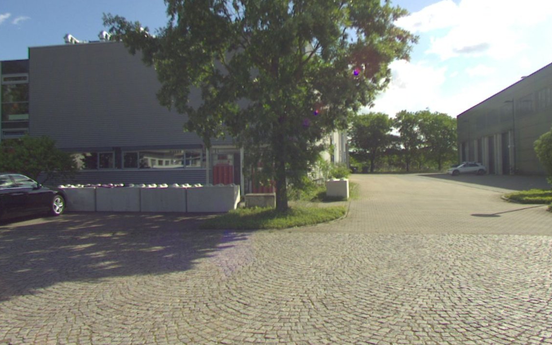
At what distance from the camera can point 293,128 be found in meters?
13.1

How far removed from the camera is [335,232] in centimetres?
1102

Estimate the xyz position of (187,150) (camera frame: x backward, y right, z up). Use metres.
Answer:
(-27.34, -5.06, 1.23)

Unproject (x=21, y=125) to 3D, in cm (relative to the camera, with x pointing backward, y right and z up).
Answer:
(-2923, -1559, 280)

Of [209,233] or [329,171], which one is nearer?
[209,233]

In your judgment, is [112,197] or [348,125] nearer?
[348,125]

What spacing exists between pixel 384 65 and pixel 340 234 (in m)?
3.89

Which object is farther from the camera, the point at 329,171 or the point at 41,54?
the point at 41,54

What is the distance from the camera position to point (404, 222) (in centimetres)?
1250

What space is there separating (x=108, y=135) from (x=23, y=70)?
698 cm

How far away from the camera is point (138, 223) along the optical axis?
13.4 metres

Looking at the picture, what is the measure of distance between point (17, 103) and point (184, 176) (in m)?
13.0

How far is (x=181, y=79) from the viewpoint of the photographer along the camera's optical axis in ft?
41.8

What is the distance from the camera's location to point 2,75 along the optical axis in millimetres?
29353

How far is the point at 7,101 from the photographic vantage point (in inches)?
1187

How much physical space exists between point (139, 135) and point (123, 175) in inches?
96.3

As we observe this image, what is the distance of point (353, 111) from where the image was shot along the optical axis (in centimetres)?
1209

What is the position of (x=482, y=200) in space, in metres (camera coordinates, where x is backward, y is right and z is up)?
(-19.53, 8.23, -1.07)

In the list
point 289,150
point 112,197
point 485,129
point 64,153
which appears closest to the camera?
point 289,150

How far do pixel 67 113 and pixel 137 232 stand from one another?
1978cm

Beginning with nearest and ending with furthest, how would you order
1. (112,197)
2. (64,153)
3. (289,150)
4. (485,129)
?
(289,150) → (112,197) → (64,153) → (485,129)

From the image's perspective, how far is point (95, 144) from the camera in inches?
1112

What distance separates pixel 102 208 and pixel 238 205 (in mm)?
4609
